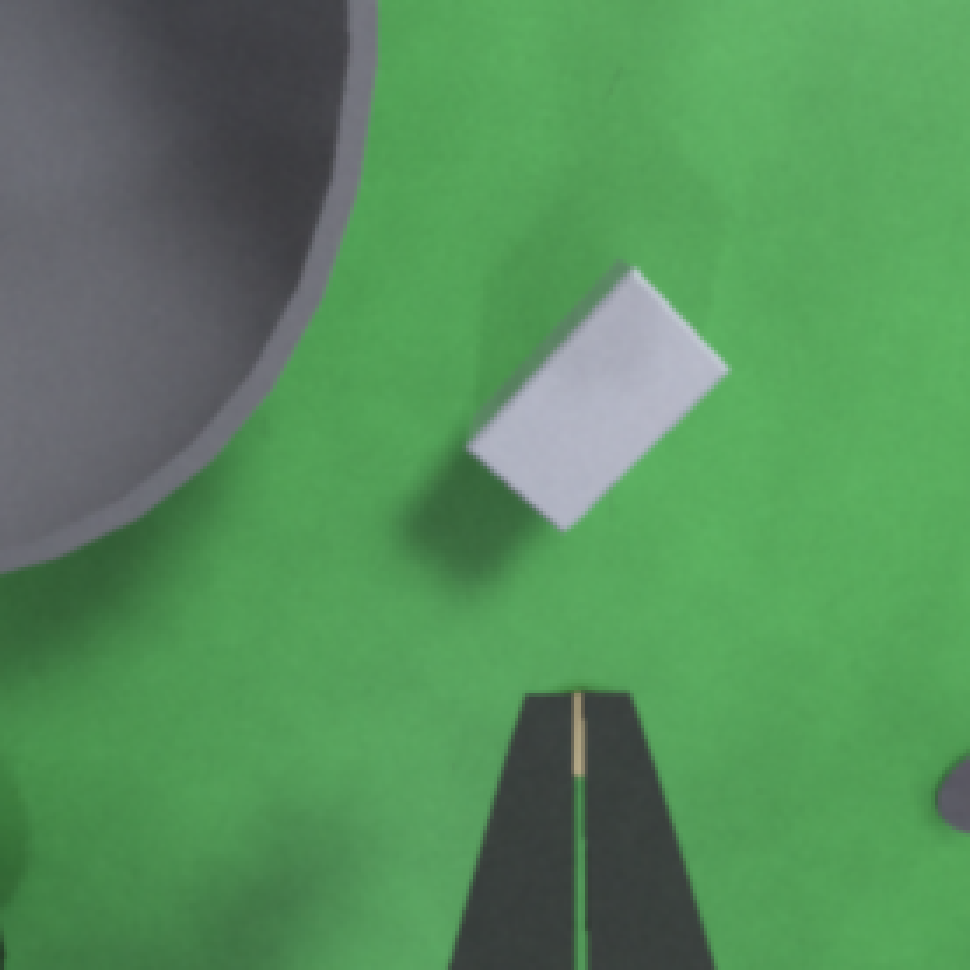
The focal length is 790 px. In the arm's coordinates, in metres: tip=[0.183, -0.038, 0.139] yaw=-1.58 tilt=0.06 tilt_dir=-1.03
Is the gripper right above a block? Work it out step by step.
Block: at (593, 397)
Going straight down, the gripper lands at: (560, 543)
Gap right in the picture ≈ 0.006 m
Gap up in the picture ≈ 0.034 m
Picture right, in the arm's axes = (cos(yaw), sin(yaw)) = (cos(-1.58), sin(-1.58)) = (-0.009, -1.000)
Picture up, in the arm's axes = (-sin(yaw), cos(yaw)) = (1.000, -0.009)
Move = gap right × picture right + gap up × picture up = 0.006 × (-0.009, -1.000) + 0.034 × (1.000, -0.009) = (0.034, -0.006) m
New position = tip + move = (0.183, -0.038) + (0.034, -0.006) = (0.217, -0.044) m
Length of the move = √(0.034² + (-0.006)²) = 0.035 m
Lined up (within 0.02 m)? 0.035 ≥ 0.02, so no
